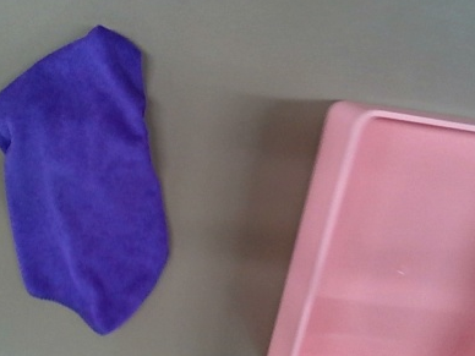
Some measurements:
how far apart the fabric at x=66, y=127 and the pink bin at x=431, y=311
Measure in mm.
Best guess: 401 millimetres.
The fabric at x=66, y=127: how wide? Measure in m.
Around 0.140 metres across.
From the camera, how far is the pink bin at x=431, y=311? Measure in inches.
Looks like 19.1 inches.
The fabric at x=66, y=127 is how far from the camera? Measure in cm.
39.8 centimetres from the camera.
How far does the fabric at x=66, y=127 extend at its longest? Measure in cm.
Best guess, 26.7 centimetres.
